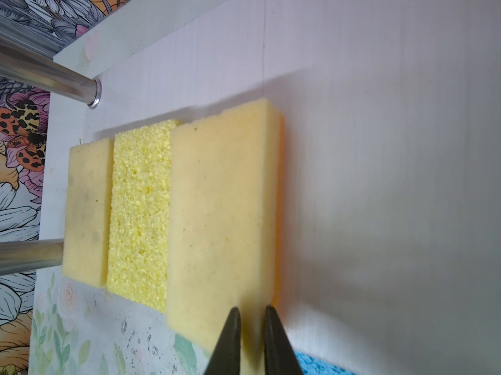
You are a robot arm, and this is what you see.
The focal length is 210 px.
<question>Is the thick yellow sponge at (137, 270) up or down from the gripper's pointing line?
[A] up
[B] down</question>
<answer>B</answer>
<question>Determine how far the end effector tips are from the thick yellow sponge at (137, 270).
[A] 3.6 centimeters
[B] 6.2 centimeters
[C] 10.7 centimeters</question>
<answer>C</answer>
